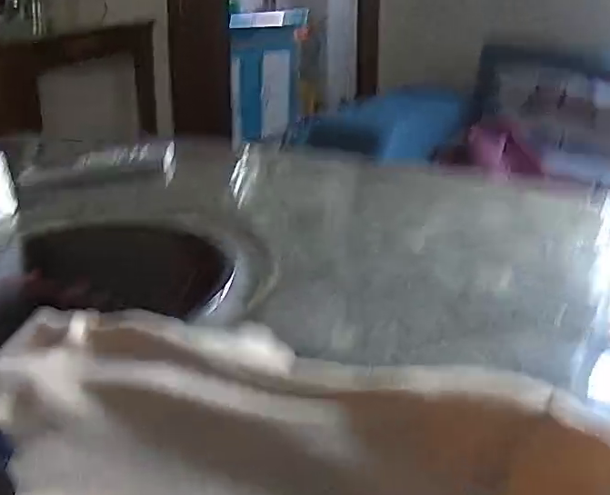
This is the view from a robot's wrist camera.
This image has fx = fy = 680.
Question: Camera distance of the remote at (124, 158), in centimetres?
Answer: 66.7

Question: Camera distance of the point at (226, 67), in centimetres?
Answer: 277.1

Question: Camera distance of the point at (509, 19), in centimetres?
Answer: 193.2

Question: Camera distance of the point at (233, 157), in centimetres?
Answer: 68.9

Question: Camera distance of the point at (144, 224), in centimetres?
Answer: 51.5

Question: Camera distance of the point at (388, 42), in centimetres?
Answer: 214.3

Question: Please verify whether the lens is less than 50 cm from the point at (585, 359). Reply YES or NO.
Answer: YES.

